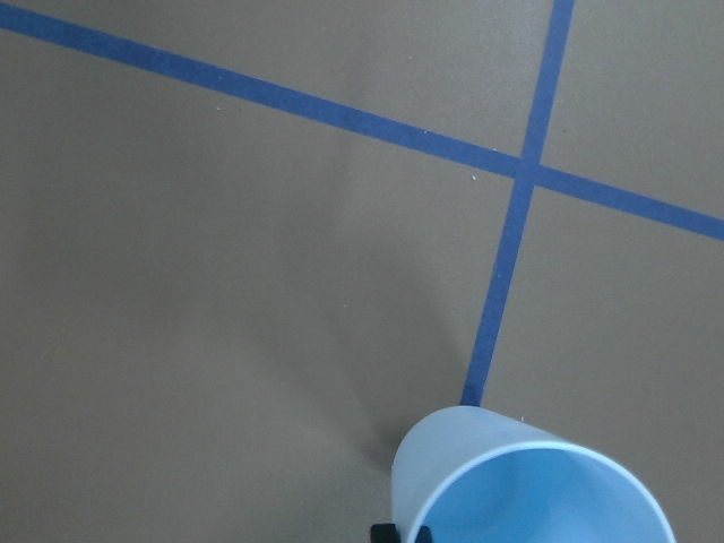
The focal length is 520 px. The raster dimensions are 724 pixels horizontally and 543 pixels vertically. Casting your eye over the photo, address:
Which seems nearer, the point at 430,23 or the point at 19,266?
the point at 19,266

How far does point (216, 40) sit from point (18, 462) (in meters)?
0.193

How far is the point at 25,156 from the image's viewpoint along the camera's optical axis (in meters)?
0.211

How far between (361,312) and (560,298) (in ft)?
0.314

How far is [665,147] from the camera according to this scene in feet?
0.838

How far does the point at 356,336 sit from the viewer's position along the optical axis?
0.234 m

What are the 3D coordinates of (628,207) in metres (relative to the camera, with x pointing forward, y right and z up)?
(0.253, 0.129, 0.032)

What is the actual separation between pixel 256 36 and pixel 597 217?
0.578 ft

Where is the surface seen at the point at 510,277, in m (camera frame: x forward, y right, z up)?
(0.245, 0.069, -0.002)

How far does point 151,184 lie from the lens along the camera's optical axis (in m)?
0.219

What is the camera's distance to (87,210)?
0.215m

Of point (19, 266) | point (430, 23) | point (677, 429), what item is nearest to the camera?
point (19, 266)

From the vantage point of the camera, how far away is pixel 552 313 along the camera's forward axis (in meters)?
0.249

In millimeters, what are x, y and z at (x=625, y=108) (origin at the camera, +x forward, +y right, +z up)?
(251, 126, 79)

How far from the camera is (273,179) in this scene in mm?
226

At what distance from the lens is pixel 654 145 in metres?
0.254

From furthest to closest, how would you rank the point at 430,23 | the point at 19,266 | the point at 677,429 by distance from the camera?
the point at 677,429 → the point at 430,23 → the point at 19,266

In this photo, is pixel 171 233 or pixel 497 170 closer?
pixel 171 233

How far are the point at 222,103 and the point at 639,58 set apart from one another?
0.647 feet

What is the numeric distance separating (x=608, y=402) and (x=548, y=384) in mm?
33

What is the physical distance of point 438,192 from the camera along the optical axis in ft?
0.780

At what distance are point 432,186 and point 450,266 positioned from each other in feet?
0.123

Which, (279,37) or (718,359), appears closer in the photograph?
(279,37)
